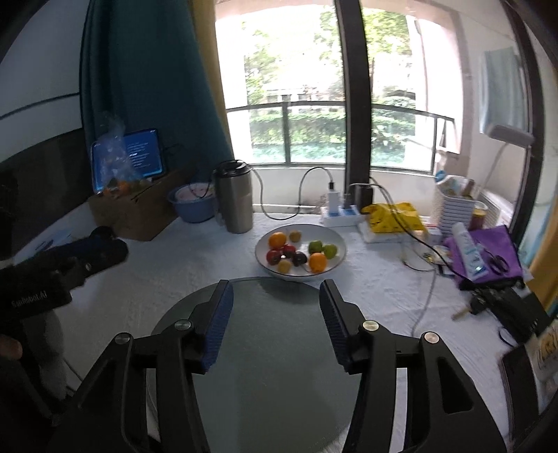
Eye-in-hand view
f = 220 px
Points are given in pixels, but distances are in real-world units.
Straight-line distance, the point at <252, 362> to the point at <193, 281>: 205 millimeters.
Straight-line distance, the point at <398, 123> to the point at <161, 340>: 2244 millimeters.
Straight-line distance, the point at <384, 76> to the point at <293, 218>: 1925 millimeters.
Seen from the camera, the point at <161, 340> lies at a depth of 67 millimeters.
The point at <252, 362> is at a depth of 235 millimeters.
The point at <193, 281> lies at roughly 380 millimeters from the camera.
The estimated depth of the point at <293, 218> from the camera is 583 millimeters.
